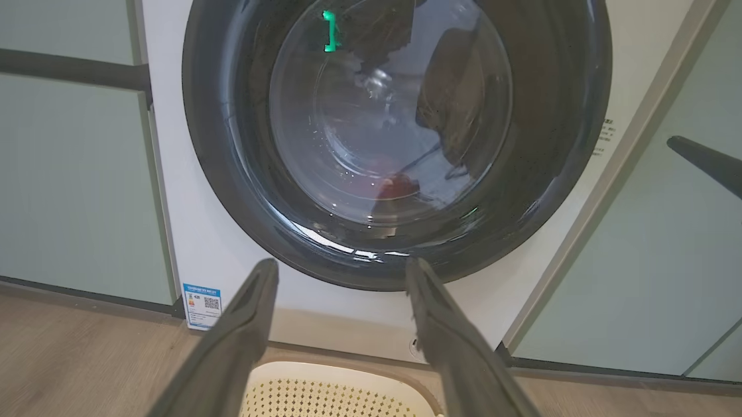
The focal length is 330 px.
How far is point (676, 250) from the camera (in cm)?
49.0
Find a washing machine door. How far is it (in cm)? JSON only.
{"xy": [221, 132], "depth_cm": 40.8}
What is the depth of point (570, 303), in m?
0.554
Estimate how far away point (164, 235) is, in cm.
53.7
